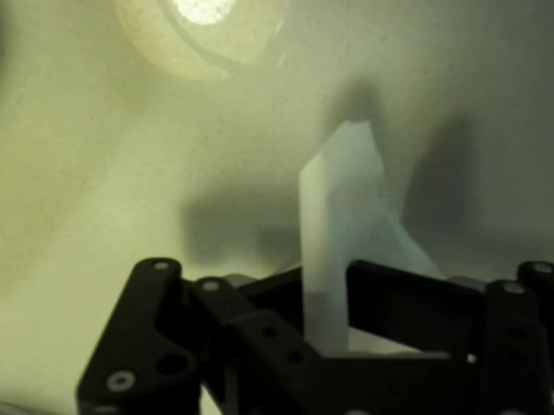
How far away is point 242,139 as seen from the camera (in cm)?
14.6

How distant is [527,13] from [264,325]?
0.366ft

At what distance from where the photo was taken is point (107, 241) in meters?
0.166

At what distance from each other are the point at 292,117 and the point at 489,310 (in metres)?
0.079

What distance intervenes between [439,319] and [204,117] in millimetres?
91

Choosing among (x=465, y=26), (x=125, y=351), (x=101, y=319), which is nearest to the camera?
(x=125, y=351)

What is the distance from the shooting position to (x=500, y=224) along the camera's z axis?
159 mm

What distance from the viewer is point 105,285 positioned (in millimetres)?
177

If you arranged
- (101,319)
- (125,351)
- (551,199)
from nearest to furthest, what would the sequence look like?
(125,351) < (551,199) < (101,319)

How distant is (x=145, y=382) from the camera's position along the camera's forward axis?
83 mm

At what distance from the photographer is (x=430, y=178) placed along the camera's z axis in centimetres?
15.1

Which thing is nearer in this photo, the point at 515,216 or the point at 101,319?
the point at 515,216

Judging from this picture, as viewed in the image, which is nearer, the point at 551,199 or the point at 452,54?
the point at 452,54

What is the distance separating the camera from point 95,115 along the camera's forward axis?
0.470 ft

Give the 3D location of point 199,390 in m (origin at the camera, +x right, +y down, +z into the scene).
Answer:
(-0.016, 0.038, 0.090)

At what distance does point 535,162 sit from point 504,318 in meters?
0.070

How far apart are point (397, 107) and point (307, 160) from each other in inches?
1.28

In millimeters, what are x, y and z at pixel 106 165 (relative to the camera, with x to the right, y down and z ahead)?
(-60, -15, 151)

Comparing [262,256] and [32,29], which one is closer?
[32,29]

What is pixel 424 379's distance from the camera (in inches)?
3.42

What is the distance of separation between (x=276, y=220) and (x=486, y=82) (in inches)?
3.11

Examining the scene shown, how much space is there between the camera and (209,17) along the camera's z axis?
5.06 inches

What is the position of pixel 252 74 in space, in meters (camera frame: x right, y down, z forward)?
(-0.008, -0.041, 0.136)
